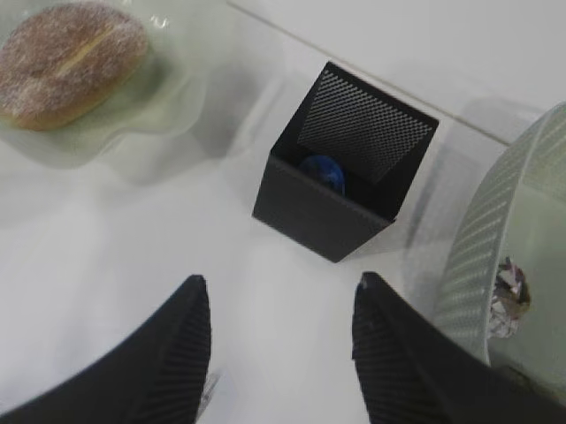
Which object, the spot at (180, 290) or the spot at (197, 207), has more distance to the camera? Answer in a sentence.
I think the spot at (197, 207).
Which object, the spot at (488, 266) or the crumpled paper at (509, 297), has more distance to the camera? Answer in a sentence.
I think the crumpled paper at (509, 297).
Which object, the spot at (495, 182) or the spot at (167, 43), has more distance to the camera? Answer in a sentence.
I think the spot at (167, 43).
